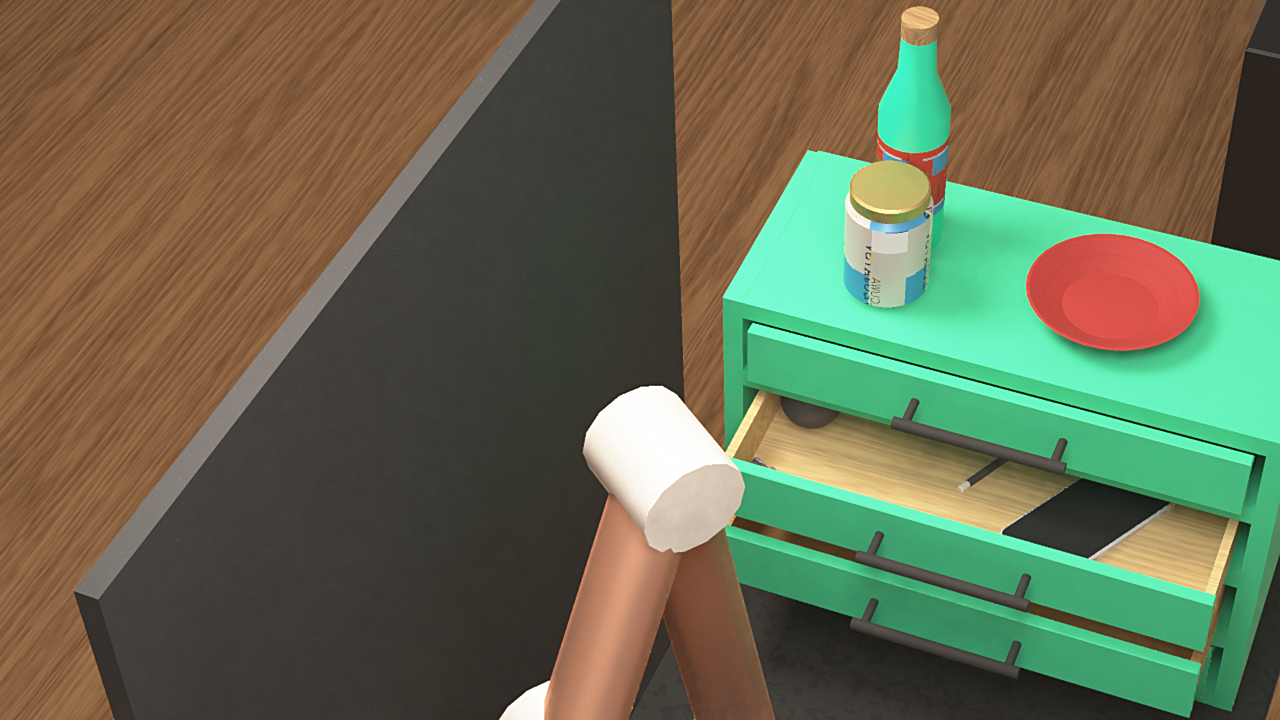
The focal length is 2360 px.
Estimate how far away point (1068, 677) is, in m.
2.005
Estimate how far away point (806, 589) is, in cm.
206.8
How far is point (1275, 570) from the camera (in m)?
2.219
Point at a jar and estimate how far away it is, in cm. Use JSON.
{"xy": [888, 234], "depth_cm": 192.8}
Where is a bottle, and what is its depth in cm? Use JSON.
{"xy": [918, 110], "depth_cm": 193.5}
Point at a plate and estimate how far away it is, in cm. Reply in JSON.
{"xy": [1112, 291], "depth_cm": 199.2}
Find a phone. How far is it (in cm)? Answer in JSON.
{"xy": [1087, 518], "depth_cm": 201.9}
